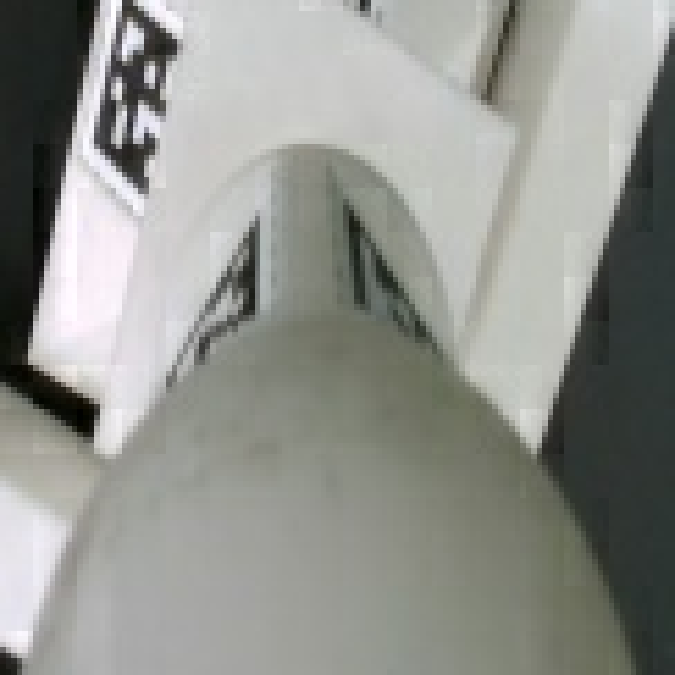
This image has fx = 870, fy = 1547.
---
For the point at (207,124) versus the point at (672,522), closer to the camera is the point at (207,124).
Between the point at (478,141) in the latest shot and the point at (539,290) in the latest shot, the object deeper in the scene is the point at (539,290) in the latest shot.
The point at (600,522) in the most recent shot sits 233 mm from the camera.
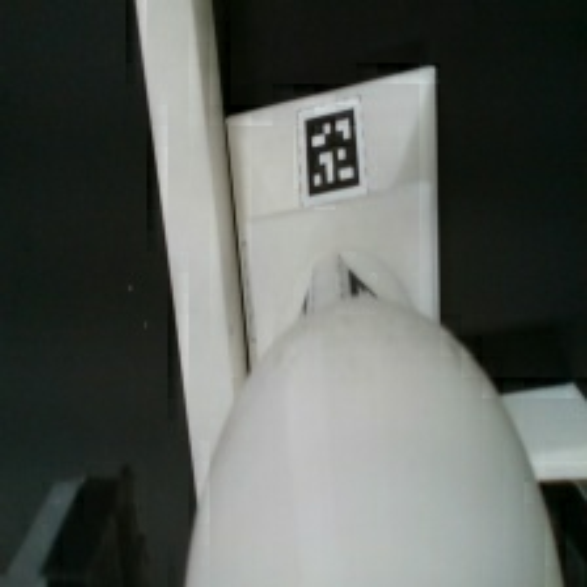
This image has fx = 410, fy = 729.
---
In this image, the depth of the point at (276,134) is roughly 170 mm.
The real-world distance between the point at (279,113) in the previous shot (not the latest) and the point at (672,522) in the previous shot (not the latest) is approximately 147 mm.
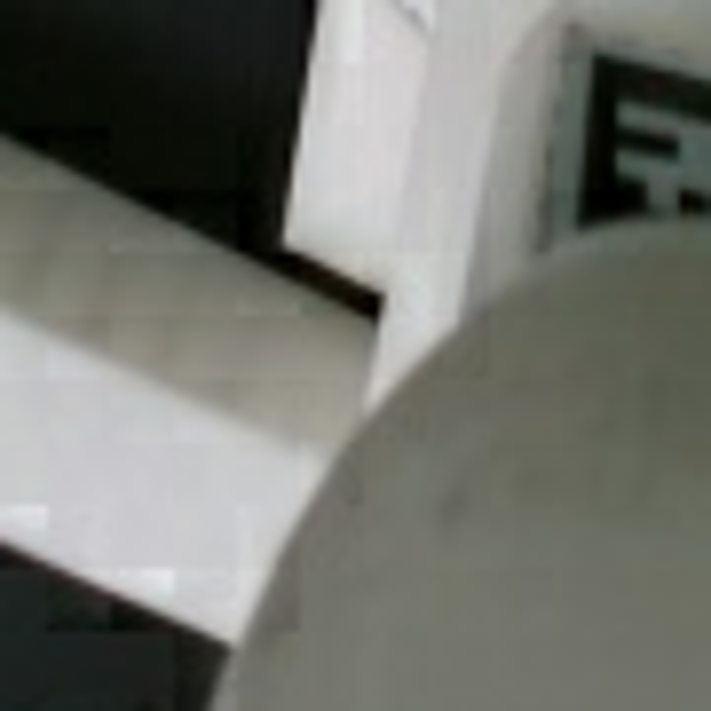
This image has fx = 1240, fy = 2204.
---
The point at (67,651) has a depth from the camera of 228 mm.
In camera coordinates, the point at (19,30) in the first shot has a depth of 186 mm.
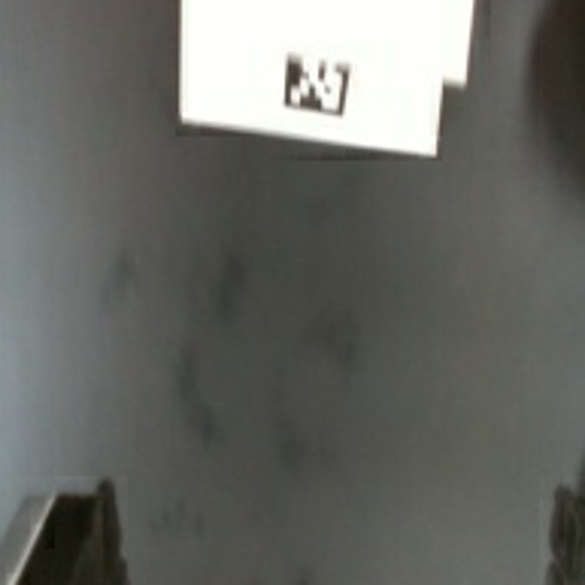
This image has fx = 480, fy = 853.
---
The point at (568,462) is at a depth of 195 mm.
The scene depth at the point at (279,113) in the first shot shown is 137 mm.
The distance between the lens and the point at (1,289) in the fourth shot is 171 mm.
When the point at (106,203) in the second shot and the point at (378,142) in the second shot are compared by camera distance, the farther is the point at (106,203) in the second shot.
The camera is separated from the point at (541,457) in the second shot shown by 166 mm.
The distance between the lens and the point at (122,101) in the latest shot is 163 mm.
